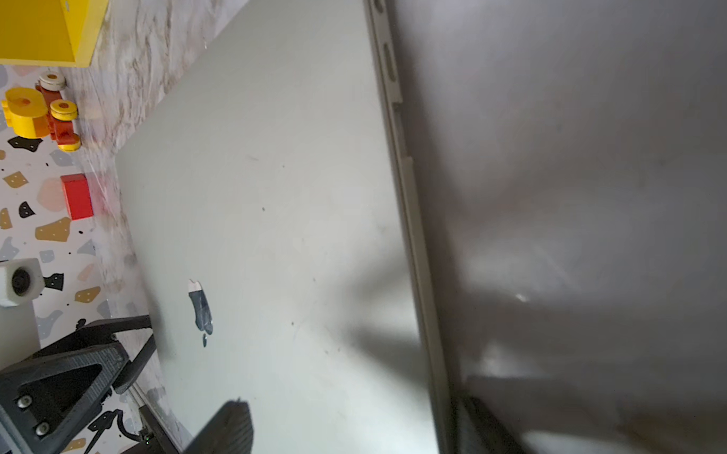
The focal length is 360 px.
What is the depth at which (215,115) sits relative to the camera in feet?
0.513

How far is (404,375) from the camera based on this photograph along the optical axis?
0.348 feet

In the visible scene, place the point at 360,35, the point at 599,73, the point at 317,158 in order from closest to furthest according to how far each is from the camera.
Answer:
the point at 599,73
the point at 360,35
the point at 317,158

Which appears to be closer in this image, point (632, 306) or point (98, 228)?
point (632, 306)

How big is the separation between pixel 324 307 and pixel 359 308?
1.7 cm

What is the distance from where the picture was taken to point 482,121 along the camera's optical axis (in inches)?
3.05

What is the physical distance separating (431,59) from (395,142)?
0.77 inches

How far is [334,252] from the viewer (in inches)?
4.45

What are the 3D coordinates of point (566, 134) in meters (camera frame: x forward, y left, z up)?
(0.068, -0.038, 0.016)

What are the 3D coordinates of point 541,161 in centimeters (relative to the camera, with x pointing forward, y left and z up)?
(7.2, -3.5, 1.2)

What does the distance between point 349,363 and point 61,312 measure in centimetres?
75.7

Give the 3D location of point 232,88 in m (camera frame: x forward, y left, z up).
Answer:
(0.140, 0.053, 0.052)

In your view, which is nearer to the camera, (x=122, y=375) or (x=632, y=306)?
(x=632, y=306)

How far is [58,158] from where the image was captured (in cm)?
63.2

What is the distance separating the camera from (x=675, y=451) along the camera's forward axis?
68 millimetres

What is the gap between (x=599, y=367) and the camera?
0.074m

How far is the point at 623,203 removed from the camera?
6.4cm

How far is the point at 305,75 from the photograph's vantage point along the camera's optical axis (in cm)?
10.5

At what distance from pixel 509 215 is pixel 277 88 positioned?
0.270 feet

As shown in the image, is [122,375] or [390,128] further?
[122,375]

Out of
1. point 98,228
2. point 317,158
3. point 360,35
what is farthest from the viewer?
point 98,228

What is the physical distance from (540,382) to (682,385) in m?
0.025

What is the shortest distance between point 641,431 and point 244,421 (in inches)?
3.41
